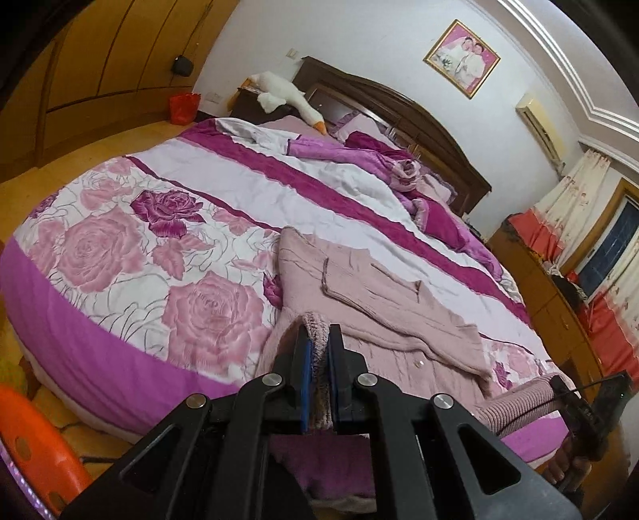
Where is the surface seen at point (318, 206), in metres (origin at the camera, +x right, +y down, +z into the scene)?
(-0.003, -0.145, 0.566)

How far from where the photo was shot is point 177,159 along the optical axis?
412mm

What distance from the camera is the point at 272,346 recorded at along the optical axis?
24.5 cm

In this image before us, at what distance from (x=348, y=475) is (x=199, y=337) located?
0.709ft

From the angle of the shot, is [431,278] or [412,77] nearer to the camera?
[431,278]

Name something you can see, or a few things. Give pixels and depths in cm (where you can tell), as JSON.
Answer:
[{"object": "rose-patterned bedspread", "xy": [120, 248], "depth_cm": 21.4}, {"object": "white toy goose", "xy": [288, 94], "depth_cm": 151.7}, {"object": "dusty-pink cable-knit cardigan", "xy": [372, 292]}, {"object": "orange stool", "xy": [36, 452]}, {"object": "dark wooden headboard", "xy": [399, 104], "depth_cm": 163.1}]

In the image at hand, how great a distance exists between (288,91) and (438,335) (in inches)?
74.94

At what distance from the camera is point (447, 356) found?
0.347 metres

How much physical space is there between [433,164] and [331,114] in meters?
0.978

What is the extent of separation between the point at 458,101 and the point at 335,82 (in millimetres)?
1097

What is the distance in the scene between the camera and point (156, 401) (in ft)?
0.500

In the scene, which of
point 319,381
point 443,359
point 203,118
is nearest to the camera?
point 319,381

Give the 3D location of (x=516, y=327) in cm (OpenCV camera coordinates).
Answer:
(71.9, 21.8, 66.2)

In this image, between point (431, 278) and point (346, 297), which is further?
point (431, 278)

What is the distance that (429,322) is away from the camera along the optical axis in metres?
0.407

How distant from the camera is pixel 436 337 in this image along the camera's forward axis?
37.6cm

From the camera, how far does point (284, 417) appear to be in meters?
0.060

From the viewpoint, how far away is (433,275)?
616mm
